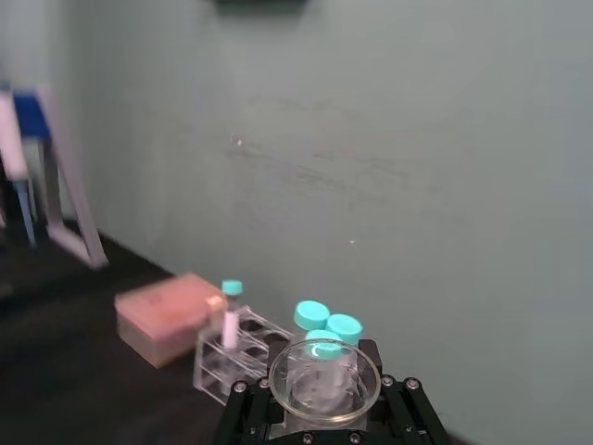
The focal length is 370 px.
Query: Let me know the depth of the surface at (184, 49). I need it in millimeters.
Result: roughly 885 mm
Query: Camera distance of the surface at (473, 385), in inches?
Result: roughly 25.9 in
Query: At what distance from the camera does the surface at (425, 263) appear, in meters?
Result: roughly 0.659 m
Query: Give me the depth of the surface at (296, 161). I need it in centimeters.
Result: roughly 77.0 cm
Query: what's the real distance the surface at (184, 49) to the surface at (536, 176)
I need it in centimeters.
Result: roughly 80.0 cm
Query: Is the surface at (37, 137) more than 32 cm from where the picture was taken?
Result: yes
